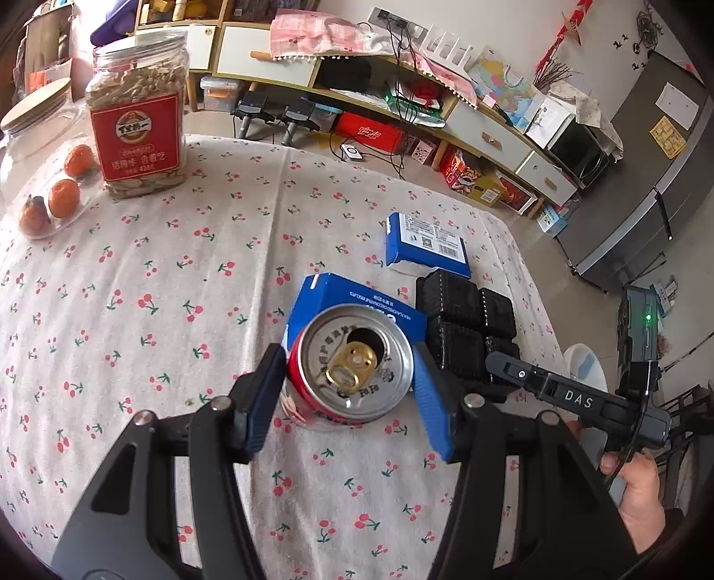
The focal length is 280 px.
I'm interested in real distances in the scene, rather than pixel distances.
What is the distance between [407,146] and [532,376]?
120.1 centimetres

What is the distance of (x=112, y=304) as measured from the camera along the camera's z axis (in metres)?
0.145

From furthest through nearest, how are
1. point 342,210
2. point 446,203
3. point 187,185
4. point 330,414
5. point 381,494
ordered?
point 446,203, point 342,210, point 187,185, point 381,494, point 330,414

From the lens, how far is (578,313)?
104.8 cm

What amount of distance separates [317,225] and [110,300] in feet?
0.639

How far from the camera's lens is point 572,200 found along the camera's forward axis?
47.44 inches

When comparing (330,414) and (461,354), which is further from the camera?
(461,354)

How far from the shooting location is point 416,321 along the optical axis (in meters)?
0.213

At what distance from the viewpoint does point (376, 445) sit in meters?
0.166

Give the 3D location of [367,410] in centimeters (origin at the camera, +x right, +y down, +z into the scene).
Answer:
(0.9, 5.1, 9.8)

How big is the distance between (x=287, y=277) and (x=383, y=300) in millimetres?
78

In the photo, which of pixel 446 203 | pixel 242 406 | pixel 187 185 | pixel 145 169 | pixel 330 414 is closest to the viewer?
pixel 242 406

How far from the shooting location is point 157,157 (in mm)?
183

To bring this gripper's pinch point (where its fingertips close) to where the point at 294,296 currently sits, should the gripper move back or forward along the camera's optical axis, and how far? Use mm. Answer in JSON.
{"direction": "forward", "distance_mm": 76}

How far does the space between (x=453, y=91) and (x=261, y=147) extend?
0.908 m

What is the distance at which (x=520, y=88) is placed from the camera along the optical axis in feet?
2.914

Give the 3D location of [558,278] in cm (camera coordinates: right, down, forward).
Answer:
(114.1, -1.0, 114.1)

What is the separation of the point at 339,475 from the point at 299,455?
3.0 centimetres

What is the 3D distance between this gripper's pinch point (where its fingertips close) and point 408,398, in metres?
0.097

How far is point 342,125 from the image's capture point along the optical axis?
39.63 inches

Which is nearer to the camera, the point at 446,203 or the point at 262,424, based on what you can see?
the point at 262,424

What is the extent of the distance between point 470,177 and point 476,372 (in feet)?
3.679

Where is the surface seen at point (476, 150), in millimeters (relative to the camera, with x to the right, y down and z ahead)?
(585, -580, 1027)

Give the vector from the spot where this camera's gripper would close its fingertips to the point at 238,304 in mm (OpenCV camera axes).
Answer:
(-76, -18, 53)

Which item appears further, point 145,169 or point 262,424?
point 145,169

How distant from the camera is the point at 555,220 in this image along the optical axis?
1313 millimetres

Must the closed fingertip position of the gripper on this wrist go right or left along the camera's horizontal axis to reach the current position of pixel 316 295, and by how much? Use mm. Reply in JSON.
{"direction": "left", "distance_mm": 20}
